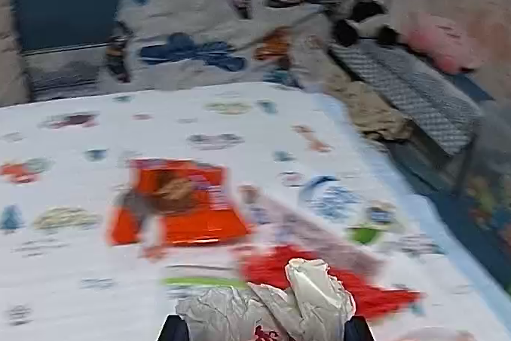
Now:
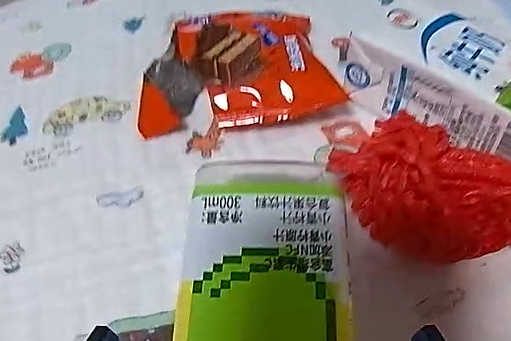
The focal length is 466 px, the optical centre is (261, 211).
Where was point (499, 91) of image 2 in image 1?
[350, 231]
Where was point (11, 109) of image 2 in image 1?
[4, 205]
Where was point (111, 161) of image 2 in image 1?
[89, 257]
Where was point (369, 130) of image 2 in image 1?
[263, 253]
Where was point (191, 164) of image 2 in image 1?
[147, 266]
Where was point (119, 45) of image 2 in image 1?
[87, 169]
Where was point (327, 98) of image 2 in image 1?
[235, 230]
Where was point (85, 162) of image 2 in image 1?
[69, 255]
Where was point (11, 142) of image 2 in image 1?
[7, 231]
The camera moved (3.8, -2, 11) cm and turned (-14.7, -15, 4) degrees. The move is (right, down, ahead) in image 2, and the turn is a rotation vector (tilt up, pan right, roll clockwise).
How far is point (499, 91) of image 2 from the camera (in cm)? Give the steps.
Same point in image 1: (350, 231)
Lens distortion: too large to triangulate
Estimated depth ≈ 18.0 cm
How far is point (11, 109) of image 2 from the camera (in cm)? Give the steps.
Same point in image 1: (4, 205)
Lens distortion: too large to triangulate
Estimated depth ≈ 25.1 cm
